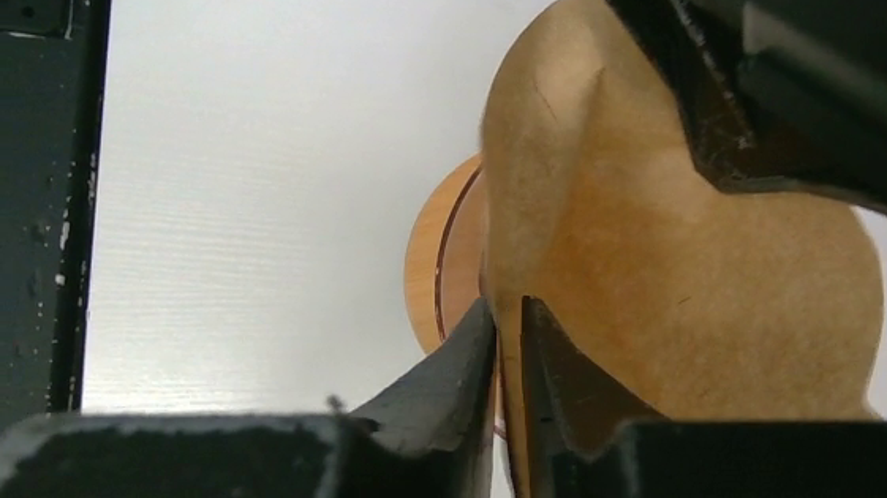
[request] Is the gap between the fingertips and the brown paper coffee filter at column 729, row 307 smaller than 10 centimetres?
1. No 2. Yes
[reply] 2
